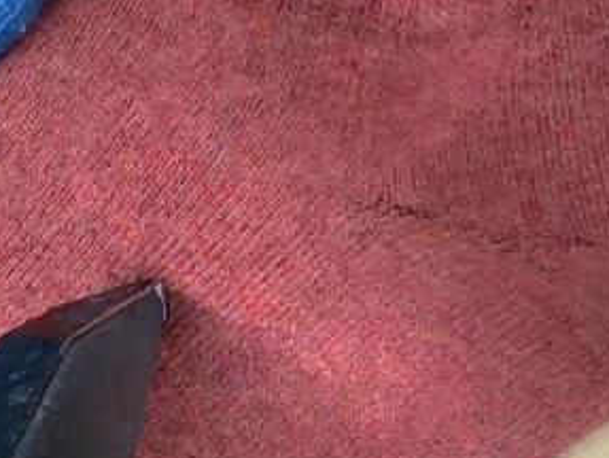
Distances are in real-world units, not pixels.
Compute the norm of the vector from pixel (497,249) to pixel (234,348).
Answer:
A string stretched from pixel (497,249) to pixel (234,348) would measure 3.4 cm.
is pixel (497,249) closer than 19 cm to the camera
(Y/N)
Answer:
Y
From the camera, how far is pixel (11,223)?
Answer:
Pixel (11,223) is at a depth of 10.3 cm.
